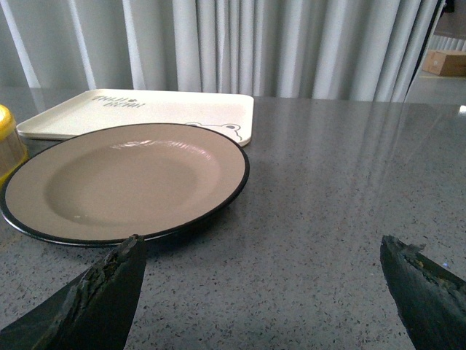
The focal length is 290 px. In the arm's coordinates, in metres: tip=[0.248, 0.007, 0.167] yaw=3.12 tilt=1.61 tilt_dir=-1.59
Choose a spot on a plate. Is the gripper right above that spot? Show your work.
Plate: at (146, 180)
Where the gripper would land: below the image
Offset right in the image ≈ -0.105 m
Offset up in the image ≈ 0.205 m
Image right, in the arm's axes = (cos(yaw), sin(yaw)) = (cos(3.12), sin(3.12)) = (-1.000, 0.022)
Image up, in the arm's axes = (-sin(yaw), cos(yaw)) = (-0.022, -1.000)
Move = offset right * image right + offset up * image up = -0.105 * (-1.000, 0.022) + 0.205 * (-0.022, -1.000) = (0.100, -0.207) m
New position = tip + move = (0.248, 0.007) + (0.100, -0.207) = (0.348, -0.200) m
Distance to move = sqrt(0.100^2 + (-0.207)^2) = 0.230 m
Lined up (within 0.02 m)? 0.230 >= 0.02, so no
